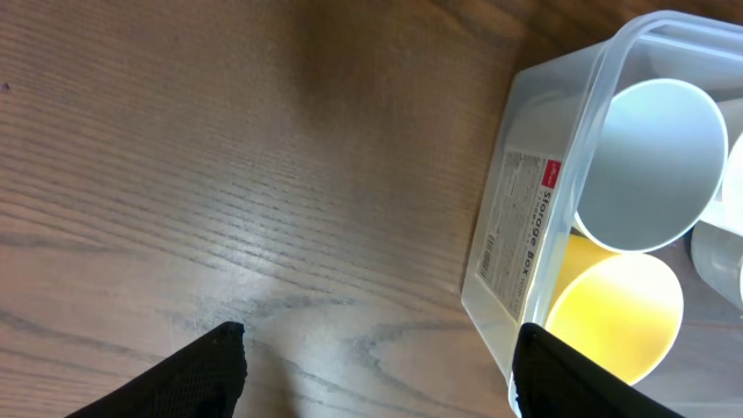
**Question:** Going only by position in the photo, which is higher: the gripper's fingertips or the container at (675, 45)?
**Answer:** the container at (675, 45)

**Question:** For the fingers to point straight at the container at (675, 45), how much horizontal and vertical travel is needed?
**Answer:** right 12.0 centimetres, up 6.5 centimetres

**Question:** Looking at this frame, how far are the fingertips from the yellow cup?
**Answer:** ~17.1 centimetres

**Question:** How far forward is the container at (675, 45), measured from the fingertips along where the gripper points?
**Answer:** ~9.2 centimetres

